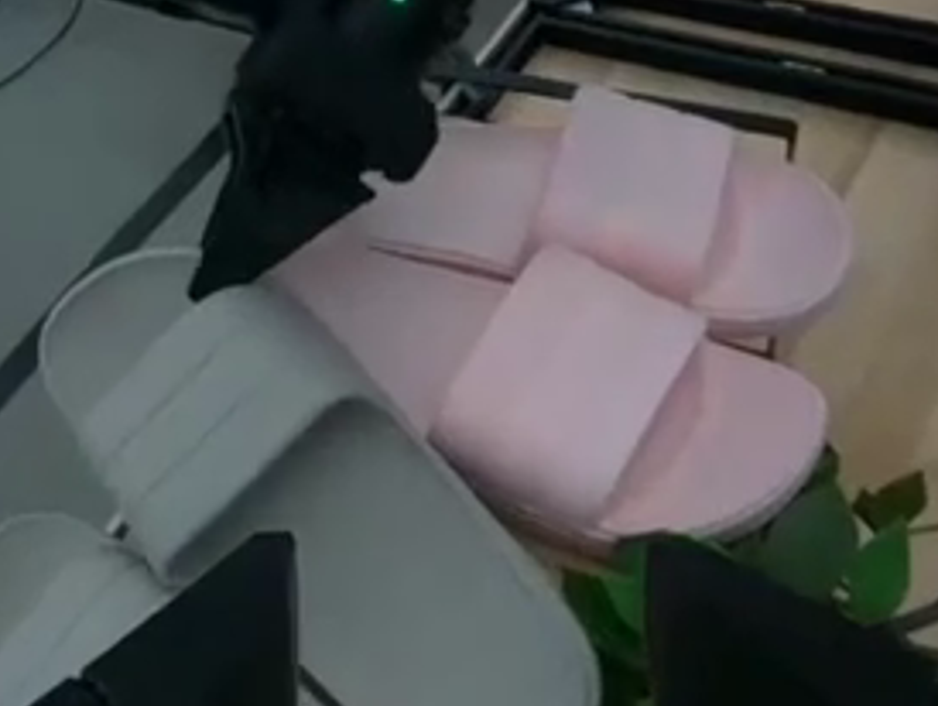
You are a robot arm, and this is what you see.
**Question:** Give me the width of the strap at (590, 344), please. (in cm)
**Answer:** 6.9 centimetres

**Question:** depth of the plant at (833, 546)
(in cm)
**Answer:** 38.1 centimetres

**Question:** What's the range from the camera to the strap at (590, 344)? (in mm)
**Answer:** 418 millimetres

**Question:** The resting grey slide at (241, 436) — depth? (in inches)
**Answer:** 15.8 inches

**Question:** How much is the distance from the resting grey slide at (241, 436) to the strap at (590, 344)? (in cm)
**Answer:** 13.5 centimetres

